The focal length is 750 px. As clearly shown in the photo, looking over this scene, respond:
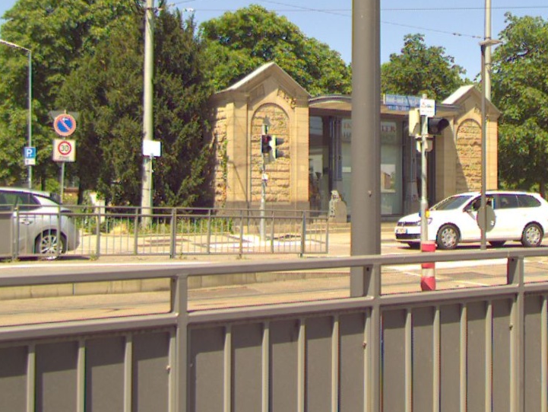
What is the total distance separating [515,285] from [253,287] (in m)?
3.98

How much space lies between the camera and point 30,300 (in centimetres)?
975

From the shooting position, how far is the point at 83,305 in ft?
30.4

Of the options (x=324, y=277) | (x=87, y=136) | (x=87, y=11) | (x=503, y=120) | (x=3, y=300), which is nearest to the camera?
(x=3, y=300)

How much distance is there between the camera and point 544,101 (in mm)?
31735

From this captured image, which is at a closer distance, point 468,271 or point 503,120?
point 468,271

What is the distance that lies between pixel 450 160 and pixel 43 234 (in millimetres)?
18454

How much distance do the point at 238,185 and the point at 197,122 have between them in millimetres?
3231

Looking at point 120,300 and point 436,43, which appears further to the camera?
point 436,43

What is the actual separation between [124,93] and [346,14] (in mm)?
21370

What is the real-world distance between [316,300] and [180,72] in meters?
16.3

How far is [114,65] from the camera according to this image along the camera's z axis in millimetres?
23626

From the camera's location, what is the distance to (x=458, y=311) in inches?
352

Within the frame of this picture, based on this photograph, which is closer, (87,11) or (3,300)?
(3,300)

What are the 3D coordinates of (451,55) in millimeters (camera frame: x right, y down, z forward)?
(9726, -7966, 40826)

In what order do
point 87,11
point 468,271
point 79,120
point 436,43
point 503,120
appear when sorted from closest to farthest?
point 468,271
point 79,120
point 503,120
point 87,11
point 436,43

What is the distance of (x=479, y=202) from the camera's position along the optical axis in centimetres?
1693

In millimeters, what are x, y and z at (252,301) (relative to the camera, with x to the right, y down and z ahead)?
(-276, 1168, 9677)

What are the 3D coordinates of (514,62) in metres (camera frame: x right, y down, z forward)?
(10.65, -6.12, 32.72)

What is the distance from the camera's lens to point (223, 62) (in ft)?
140

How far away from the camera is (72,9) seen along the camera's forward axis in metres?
36.6

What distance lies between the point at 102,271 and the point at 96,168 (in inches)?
542

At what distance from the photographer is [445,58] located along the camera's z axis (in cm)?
4231
